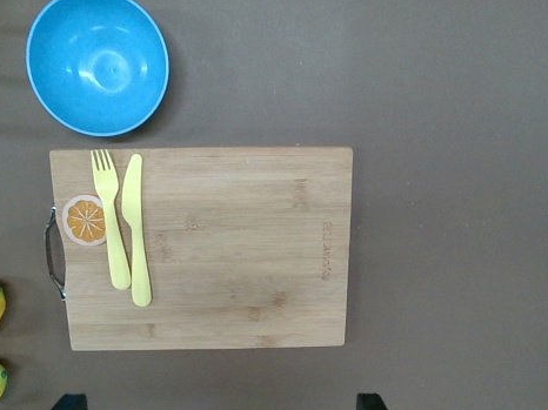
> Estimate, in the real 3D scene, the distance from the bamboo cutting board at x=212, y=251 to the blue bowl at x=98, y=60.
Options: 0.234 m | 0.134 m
0.234 m
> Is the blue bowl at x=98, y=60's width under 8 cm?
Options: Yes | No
No
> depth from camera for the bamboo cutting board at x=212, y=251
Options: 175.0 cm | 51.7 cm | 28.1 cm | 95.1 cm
51.7 cm
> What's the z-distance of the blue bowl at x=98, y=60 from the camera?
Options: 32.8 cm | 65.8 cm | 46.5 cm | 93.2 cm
46.5 cm
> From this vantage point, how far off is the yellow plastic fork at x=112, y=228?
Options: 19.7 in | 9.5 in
19.7 in
